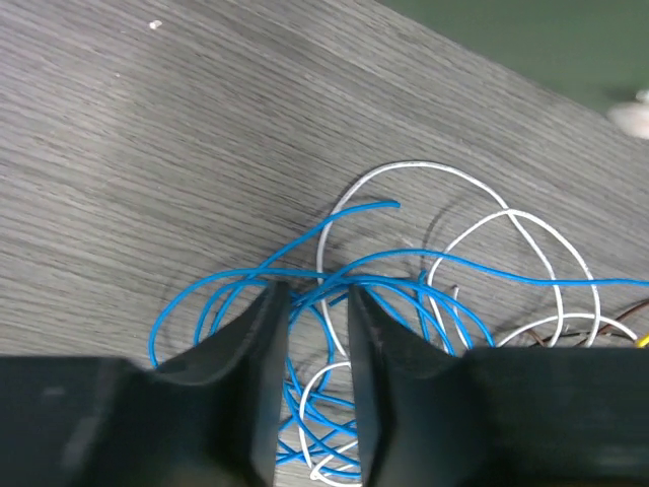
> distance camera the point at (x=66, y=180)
0.127 m
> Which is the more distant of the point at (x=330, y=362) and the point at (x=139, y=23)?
the point at (x=330, y=362)
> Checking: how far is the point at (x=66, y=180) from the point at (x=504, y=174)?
0.153 m
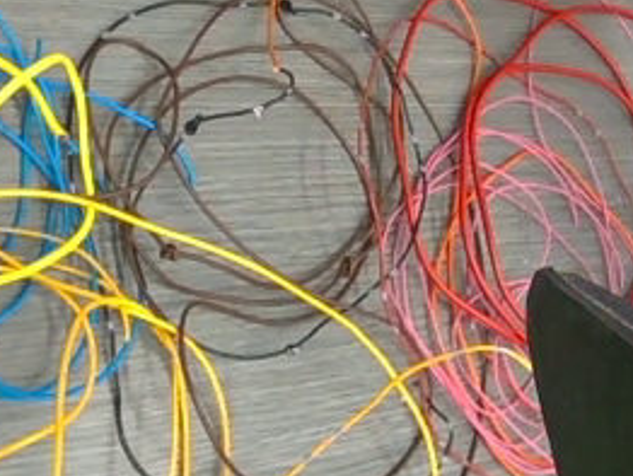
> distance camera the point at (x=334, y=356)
0.360 m
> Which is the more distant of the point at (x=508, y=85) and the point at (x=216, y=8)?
the point at (x=508, y=85)
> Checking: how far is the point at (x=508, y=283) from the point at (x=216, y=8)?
0.168 m
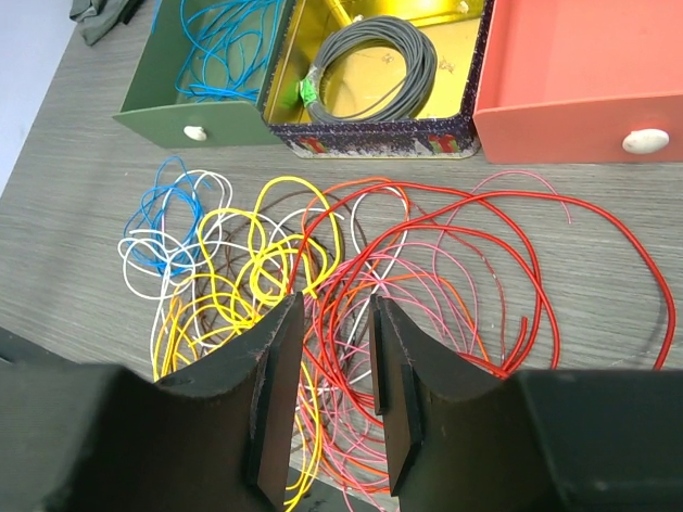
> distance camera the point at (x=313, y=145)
0.357 m
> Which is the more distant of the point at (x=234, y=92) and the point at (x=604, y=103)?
the point at (x=234, y=92)
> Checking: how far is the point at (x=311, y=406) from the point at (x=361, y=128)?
0.205 m
